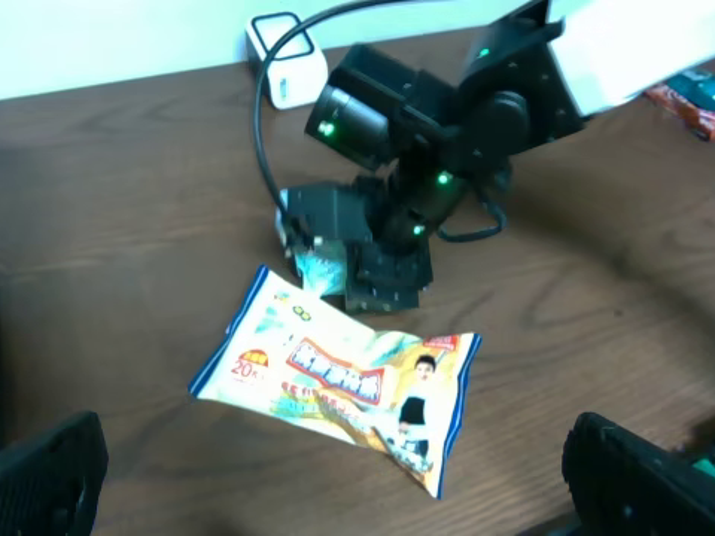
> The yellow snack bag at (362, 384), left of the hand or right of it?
Right
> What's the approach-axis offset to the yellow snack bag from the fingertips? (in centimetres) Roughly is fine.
Roughly 26cm
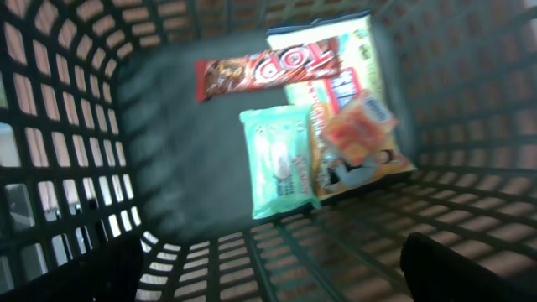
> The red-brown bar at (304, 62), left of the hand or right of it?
Right
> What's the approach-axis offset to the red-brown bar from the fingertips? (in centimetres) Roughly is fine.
Roughly 27cm
